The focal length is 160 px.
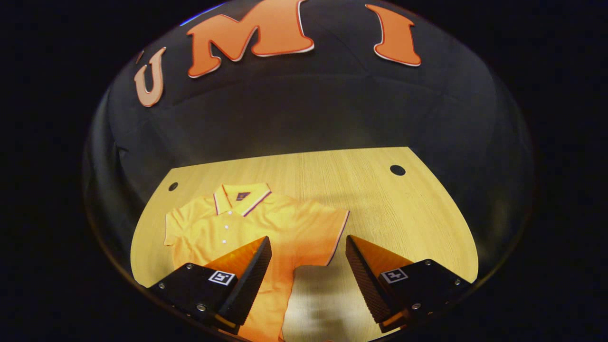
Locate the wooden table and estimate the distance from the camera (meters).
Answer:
(379, 209), 0.313 meters

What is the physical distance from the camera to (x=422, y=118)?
38.7 centimetres

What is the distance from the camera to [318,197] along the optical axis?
14.37 inches

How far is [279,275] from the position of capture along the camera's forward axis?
0.216 meters

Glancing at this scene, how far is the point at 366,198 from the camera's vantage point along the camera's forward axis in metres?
0.345

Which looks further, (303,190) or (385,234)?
(303,190)

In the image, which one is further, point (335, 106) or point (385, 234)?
point (335, 106)

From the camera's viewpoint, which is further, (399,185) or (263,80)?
(399,185)

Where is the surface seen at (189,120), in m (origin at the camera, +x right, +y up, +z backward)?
(-0.395, 0.212, -0.377)

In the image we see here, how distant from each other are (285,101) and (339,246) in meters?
0.417

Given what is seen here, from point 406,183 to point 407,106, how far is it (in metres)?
0.279

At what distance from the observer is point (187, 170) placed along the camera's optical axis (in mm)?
527

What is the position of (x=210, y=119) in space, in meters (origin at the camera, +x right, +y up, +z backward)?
(-0.304, 0.201, -0.392)

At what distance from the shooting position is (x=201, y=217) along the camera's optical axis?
12.68 inches

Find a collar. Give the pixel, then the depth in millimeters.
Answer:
[241, 197], 382 millimeters

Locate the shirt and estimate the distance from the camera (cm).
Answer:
(266, 228), 29.9 cm

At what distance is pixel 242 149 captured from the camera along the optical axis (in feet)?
1.649

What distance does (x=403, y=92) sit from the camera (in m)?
0.322

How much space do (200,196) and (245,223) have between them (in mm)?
208

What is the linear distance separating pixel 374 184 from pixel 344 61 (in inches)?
14.81
